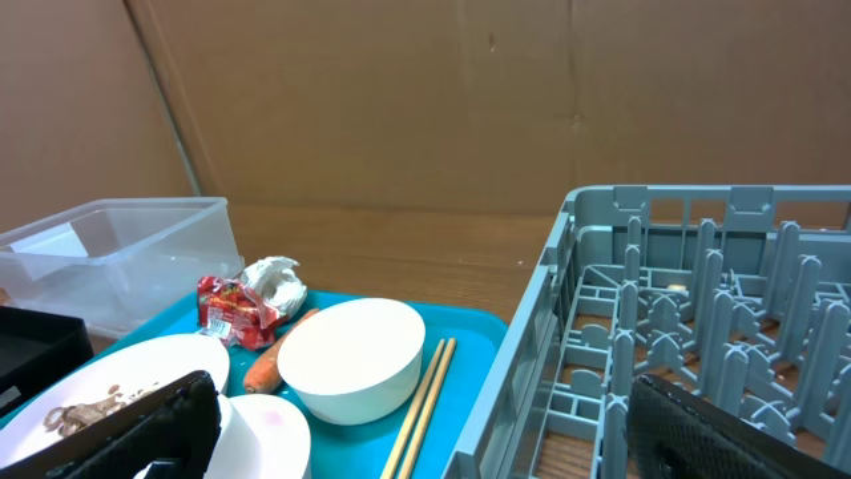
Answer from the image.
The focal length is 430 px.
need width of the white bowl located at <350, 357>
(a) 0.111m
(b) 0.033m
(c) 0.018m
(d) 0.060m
a
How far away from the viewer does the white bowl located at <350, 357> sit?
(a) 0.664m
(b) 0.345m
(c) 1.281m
b
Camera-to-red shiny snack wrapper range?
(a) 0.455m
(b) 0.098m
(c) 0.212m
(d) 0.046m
a
